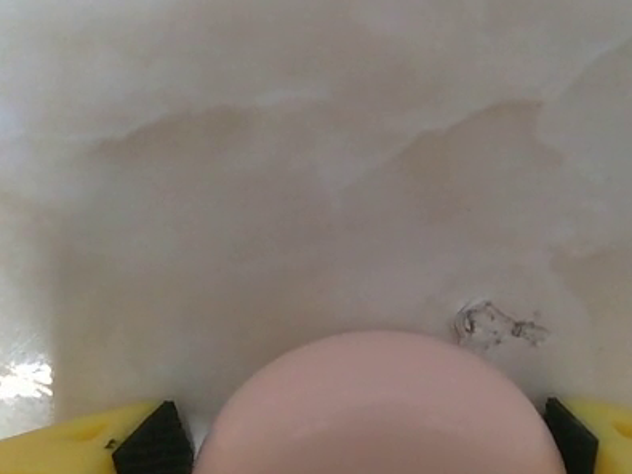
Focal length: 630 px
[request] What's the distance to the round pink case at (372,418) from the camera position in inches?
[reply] 2.9
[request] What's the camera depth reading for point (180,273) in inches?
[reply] 3.4
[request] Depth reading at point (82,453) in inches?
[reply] 3.0
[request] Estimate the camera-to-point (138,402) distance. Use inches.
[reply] 3.6
